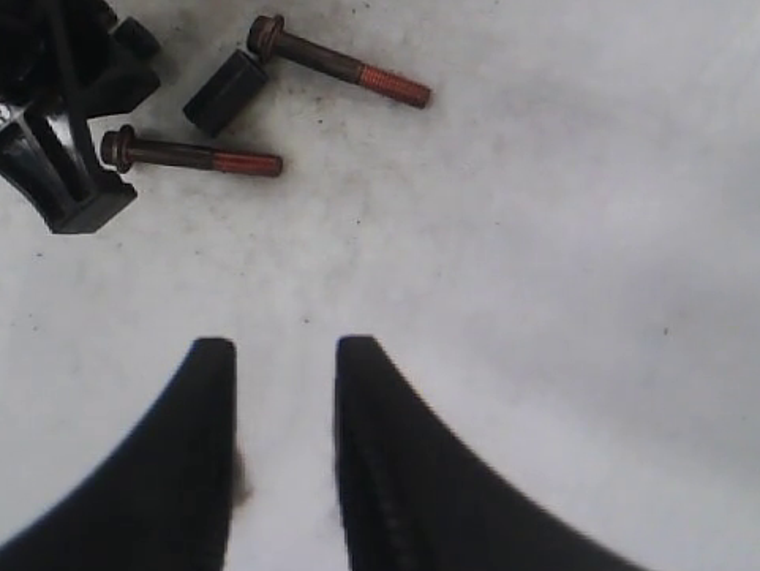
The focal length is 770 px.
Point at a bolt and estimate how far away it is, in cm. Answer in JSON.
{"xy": [269, 41], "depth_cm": 30.0}
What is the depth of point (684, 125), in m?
0.279
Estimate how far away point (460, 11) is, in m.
0.297
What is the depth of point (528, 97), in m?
0.292
